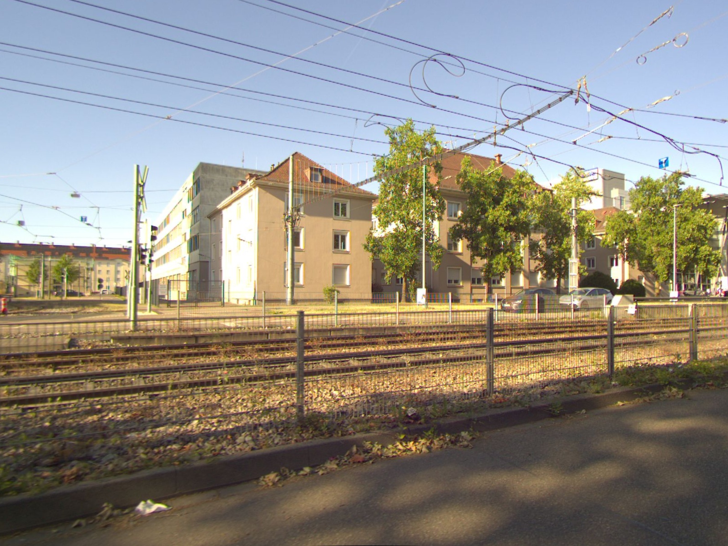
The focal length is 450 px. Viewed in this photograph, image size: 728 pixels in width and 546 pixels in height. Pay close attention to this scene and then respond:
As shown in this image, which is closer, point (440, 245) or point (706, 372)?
point (706, 372)

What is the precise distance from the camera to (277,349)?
9.44 m

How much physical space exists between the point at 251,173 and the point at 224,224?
1201cm

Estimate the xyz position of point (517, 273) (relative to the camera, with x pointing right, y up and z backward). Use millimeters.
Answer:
(19141, -12, -55812)

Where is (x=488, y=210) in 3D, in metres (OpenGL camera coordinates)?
(11.77, 5.66, -42.10)

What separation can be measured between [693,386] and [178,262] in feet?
259

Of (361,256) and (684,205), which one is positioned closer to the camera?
(361,256)

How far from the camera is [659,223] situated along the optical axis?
56.6m

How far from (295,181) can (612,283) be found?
42.2 meters

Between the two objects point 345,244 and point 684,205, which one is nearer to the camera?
point 345,244

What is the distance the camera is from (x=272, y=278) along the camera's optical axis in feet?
125

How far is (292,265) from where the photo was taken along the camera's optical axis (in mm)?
34863

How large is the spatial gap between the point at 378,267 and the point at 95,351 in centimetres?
3956

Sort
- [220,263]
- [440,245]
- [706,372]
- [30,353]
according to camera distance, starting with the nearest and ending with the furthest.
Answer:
1. [706,372]
2. [30,353]
3. [440,245]
4. [220,263]

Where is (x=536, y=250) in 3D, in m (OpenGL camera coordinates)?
(19.77, 2.46, -51.05)

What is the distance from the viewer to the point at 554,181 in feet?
169

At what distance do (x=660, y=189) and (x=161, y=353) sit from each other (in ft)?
221

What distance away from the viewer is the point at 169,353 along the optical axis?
9126 mm

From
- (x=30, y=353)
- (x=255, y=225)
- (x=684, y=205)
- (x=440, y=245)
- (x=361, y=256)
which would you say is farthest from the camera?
(x=684, y=205)

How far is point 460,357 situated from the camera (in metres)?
8.85

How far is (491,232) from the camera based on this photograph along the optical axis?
4309 centimetres

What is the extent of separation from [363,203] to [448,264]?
43.6 feet

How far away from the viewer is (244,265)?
40469 mm
